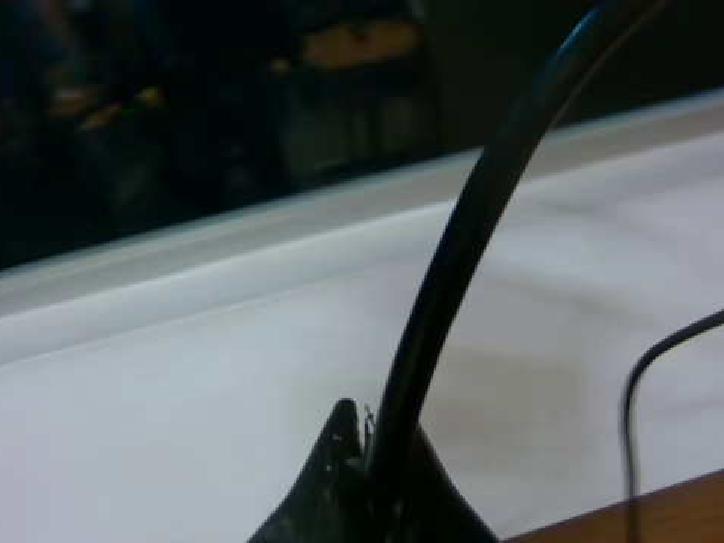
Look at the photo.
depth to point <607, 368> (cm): 36.8
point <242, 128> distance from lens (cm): 28.1
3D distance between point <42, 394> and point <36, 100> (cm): 16.5
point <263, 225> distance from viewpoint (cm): 27.6
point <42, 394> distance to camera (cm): 26.6
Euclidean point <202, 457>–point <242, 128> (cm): 21.1
